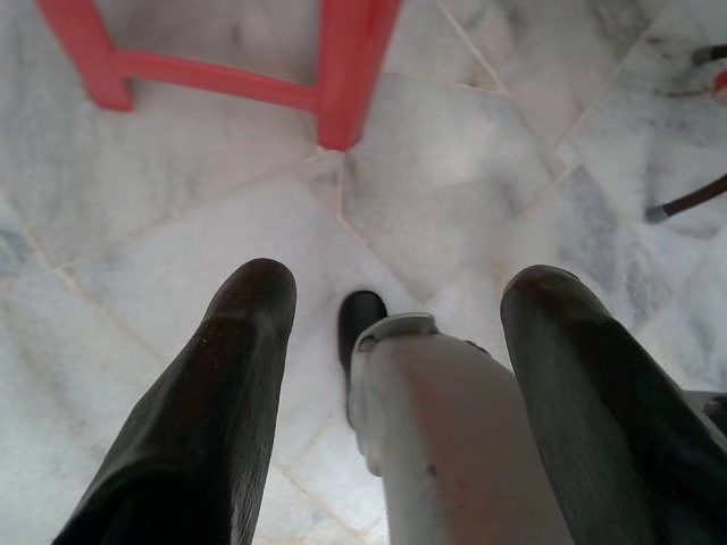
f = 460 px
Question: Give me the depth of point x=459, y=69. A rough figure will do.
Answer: roughly 0.68 m

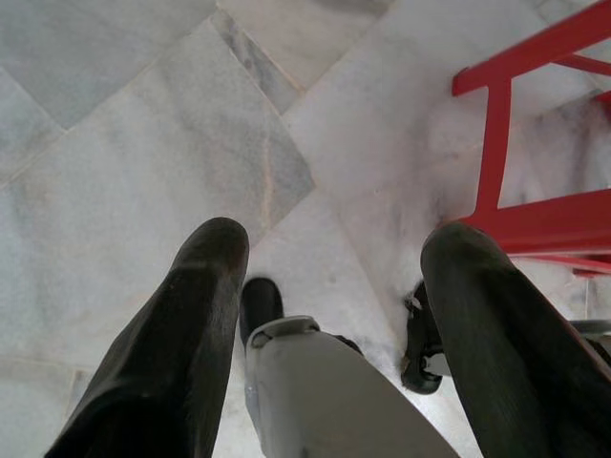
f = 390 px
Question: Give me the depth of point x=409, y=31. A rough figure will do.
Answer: roughly 0.70 m

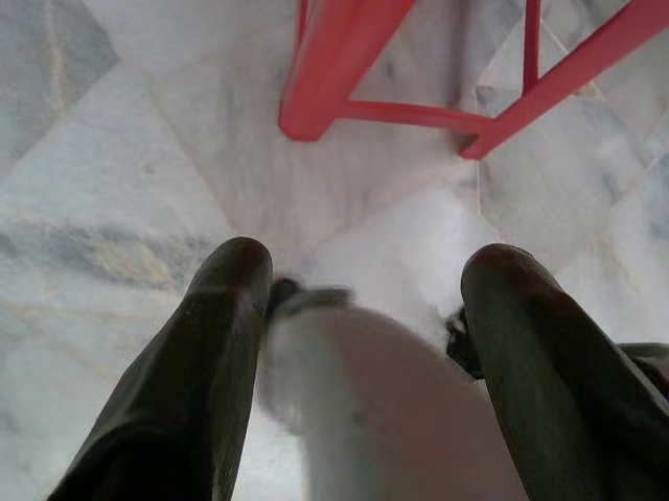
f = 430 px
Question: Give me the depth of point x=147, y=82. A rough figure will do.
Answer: roughly 0.60 m

